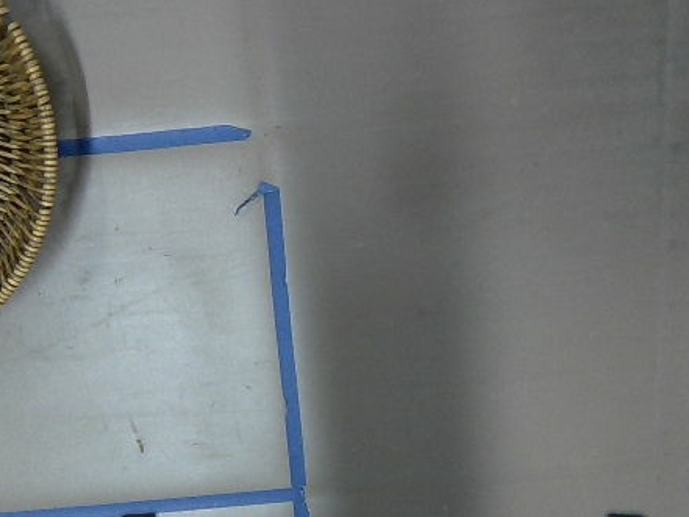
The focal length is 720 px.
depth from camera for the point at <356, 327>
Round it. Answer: about 18in
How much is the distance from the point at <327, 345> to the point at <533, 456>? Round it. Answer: about 6in
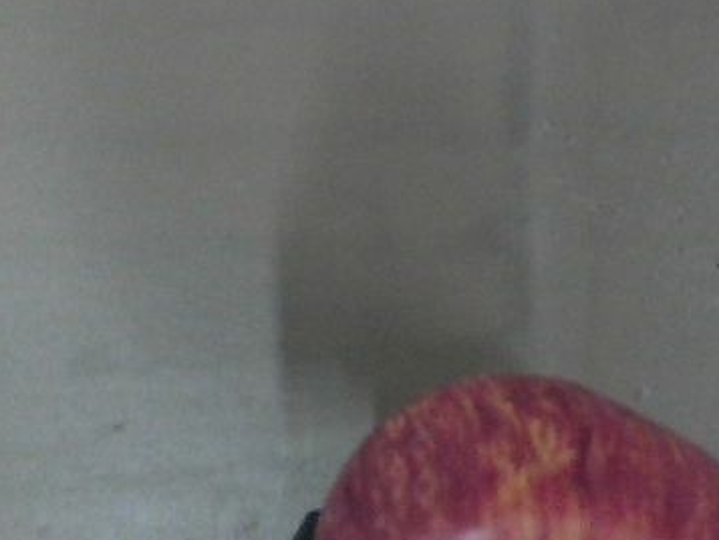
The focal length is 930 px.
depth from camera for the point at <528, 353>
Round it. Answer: about 6in
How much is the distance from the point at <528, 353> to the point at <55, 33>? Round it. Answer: about 4in
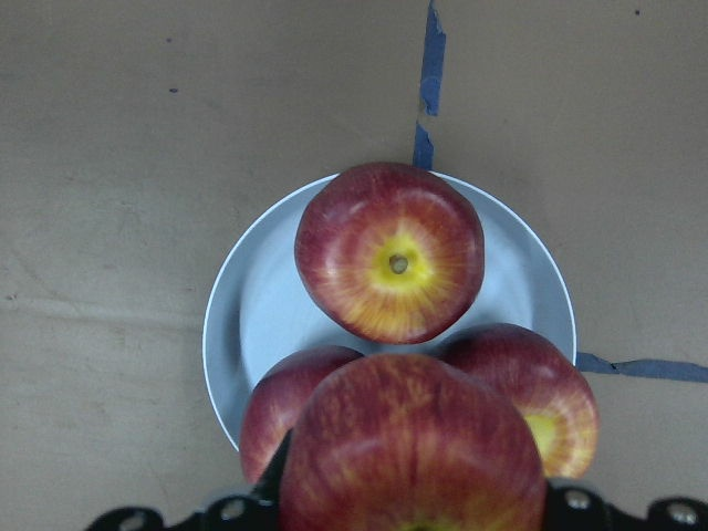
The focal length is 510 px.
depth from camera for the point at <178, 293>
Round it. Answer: about 11in
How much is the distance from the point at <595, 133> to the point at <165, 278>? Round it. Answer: about 9in
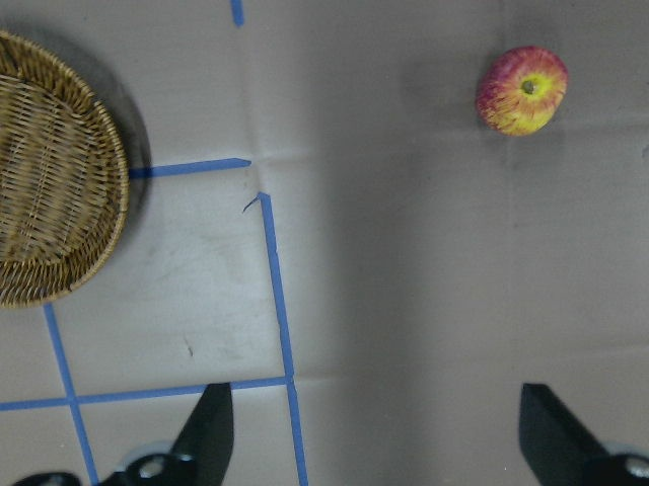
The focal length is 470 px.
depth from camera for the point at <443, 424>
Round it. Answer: about 21in
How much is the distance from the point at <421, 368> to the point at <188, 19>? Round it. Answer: about 16in
